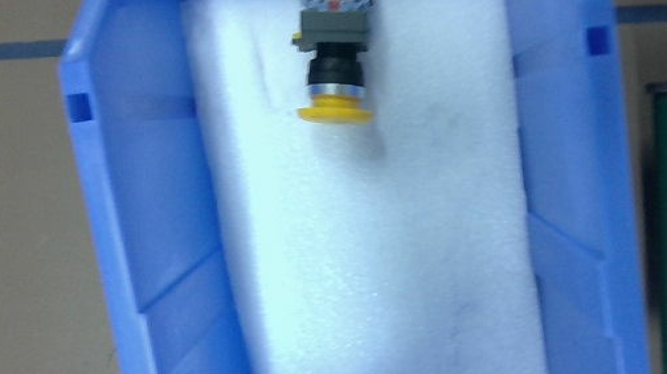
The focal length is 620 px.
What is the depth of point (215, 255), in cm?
35.0
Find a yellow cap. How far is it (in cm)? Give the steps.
Location: (331, 109)
Opposite edges: (306, 108), (367, 110)
Size in pixels = sqrt((367 - 306)^2 + (110 - 108)^2) = 61 px
Real size: about 3.2 cm
Depth = focal length * real size / size in pixels = 620 * 3.2 / 61 = 32.5 cm
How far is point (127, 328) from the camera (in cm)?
26.0
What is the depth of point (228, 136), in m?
0.34
